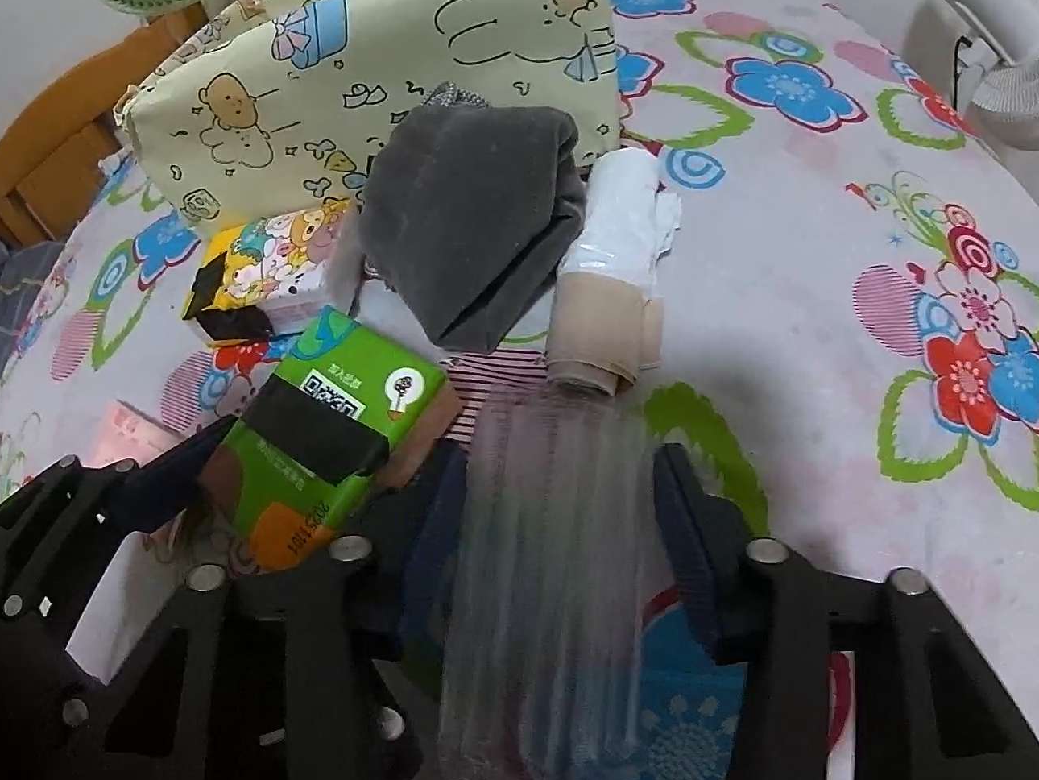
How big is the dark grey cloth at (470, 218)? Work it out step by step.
Physical span ≈ 7.4 cm
Edge pixels: (466, 350), (475, 107)
Span in the image = √((475 − 466)² + (350 − 107)²) = 243 px
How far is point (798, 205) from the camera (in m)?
0.178
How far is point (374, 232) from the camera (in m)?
0.148
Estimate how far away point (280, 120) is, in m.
0.147
